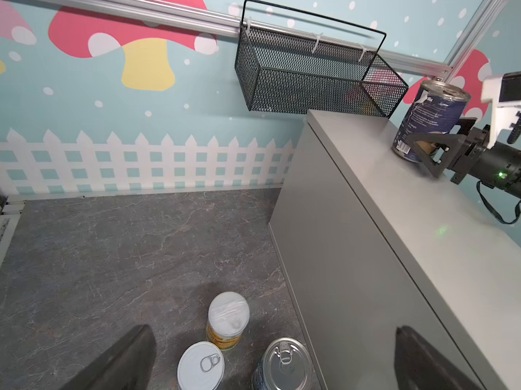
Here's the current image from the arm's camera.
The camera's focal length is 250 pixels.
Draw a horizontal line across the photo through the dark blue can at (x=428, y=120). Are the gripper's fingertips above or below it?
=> below
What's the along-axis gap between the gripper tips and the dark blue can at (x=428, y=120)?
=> approximately 0.334m
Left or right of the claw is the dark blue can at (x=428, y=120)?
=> right
